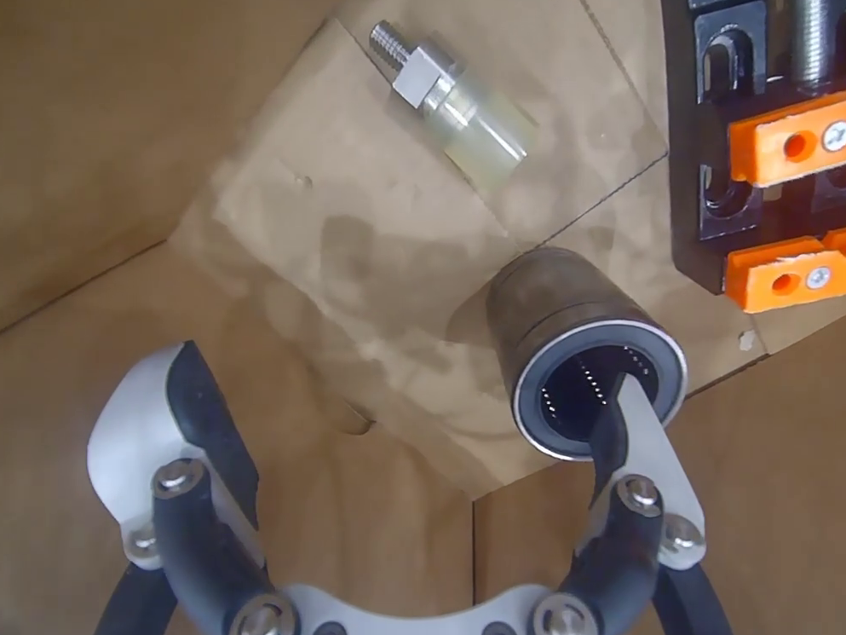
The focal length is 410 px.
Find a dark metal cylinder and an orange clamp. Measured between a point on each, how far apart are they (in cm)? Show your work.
Dark metal cylinder: at (568, 333), depth ≈ 11.4 cm
Orange clamp: at (762, 148), depth ≈ 10.0 cm
Offset across the image ≈ 6.6 cm
Depth offset = 11.4 − 10.0 = 1.4 cm
Total distance = √(offset across the image² + depth offset²) = √(6.6² + 1.4²) = 6.7 cm
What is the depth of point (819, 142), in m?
0.10
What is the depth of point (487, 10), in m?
0.13
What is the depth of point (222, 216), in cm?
16.9
